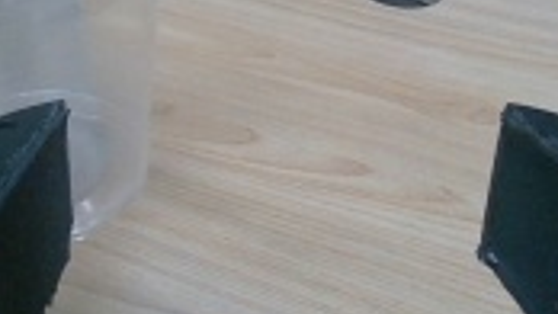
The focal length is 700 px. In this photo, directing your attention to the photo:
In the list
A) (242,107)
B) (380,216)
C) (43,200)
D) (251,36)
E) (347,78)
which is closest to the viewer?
(43,200)

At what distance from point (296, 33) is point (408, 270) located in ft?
0.531

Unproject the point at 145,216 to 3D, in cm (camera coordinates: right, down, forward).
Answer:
(-5.1, 2.3, 26.4)

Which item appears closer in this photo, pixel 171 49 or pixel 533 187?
pixel 533 187

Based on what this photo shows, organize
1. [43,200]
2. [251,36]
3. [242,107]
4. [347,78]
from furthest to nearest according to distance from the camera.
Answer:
[251,36]
[347,78]
[242,107]
[43,200]

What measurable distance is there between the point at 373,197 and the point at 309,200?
0.026 metres

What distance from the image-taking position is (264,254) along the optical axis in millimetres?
256

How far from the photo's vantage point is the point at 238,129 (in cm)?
30.8

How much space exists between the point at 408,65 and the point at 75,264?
0.195 metres

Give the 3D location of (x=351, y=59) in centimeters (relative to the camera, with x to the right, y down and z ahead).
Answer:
(3.6, -5.0, 35.7)

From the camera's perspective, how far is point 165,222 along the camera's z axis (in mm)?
263

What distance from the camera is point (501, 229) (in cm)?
10.4

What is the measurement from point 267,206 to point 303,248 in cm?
2.4

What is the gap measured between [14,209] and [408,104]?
10.58 inches

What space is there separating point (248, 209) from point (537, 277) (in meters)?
0.182

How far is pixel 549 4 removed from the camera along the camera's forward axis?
0.411 metres

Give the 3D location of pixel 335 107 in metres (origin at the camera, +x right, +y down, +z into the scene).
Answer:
(0.025, -0.023, 0.325)

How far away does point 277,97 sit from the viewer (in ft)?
1.075

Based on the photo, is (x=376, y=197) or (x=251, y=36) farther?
(x=251, y=36)

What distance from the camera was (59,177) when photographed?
0.097m

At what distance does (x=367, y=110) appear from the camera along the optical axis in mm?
325

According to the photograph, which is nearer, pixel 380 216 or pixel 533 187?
pixel 533 187

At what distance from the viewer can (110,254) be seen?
0.250 metres
